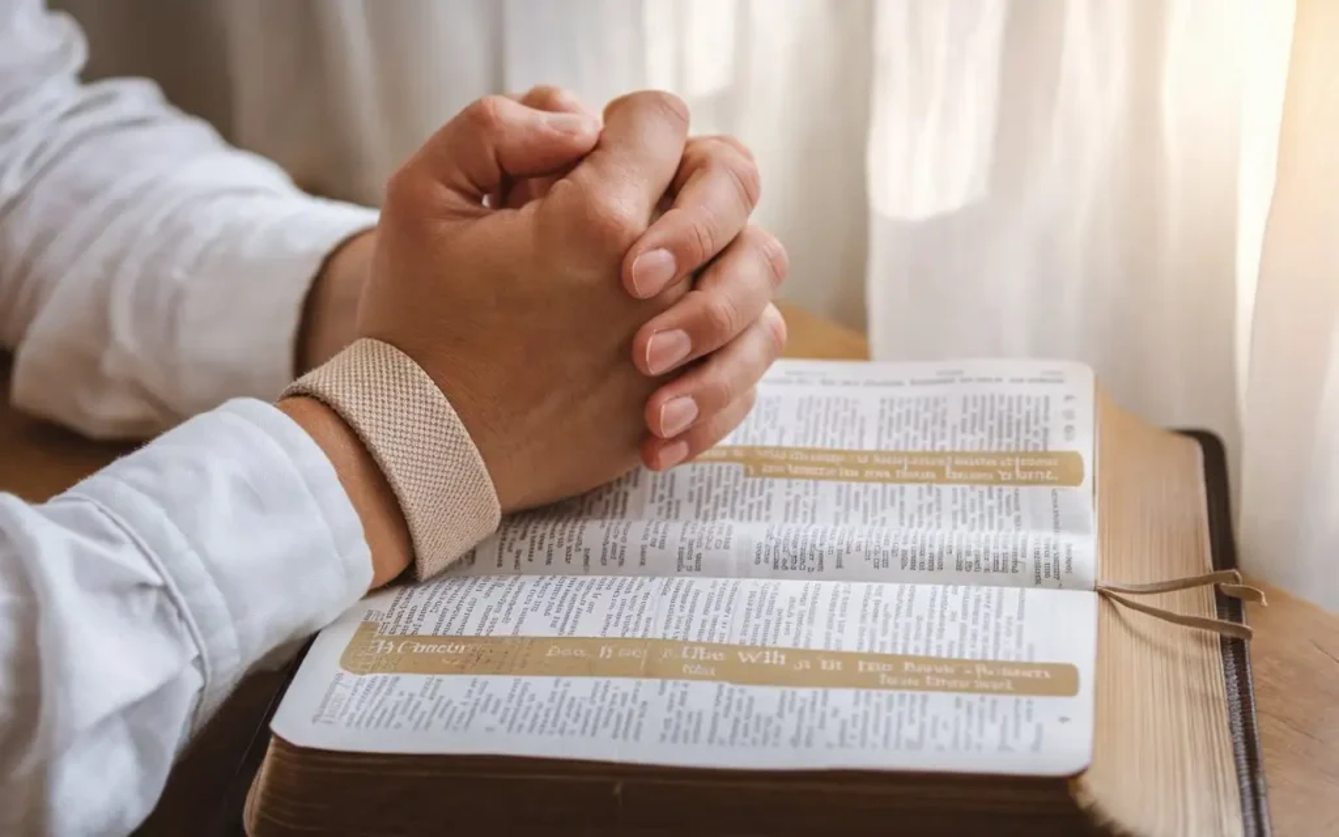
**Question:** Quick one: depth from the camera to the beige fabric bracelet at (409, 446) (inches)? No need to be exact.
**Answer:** roughly 21in

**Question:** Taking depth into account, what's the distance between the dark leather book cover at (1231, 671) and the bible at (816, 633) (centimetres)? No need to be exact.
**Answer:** roughly 10cm

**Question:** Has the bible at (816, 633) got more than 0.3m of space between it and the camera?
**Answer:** yes

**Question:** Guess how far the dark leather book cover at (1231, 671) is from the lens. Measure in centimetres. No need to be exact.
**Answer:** roughly 51cm

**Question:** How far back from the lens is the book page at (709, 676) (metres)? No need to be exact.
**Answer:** roughly 0.49m

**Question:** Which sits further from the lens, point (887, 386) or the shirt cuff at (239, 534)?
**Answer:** point (887, 386)

